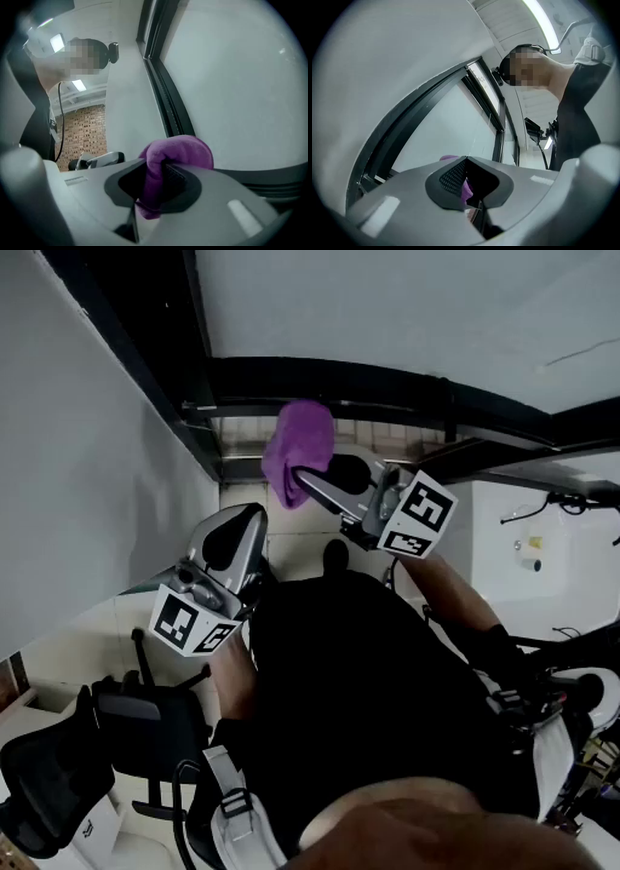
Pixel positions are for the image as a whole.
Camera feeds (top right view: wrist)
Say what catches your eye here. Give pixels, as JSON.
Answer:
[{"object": "cloth", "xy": [449, 158]}]

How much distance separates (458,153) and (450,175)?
1.293 feet

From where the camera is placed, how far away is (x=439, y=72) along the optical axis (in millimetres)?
304

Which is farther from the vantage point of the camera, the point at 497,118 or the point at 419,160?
the point at 497,118

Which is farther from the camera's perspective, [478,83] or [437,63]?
[478,83]

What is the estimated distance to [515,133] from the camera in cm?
249.2

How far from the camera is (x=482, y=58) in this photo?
1.04 meters

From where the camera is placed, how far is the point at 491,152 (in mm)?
811

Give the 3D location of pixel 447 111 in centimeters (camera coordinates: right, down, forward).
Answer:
(-11.4, -6.2, 42.7)

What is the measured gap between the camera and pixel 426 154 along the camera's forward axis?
0.952ft

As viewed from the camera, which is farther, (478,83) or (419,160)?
(478,83)

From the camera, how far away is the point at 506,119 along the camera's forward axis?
207.1cm

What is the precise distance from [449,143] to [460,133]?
107mm

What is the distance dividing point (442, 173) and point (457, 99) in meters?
0.50

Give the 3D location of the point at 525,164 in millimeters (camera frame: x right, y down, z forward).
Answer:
(2789, 1997, 2587)

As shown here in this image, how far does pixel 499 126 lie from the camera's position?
89.5 centimetres

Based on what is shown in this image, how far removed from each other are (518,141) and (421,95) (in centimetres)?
376.6

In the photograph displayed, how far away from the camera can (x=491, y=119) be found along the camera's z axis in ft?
2.77
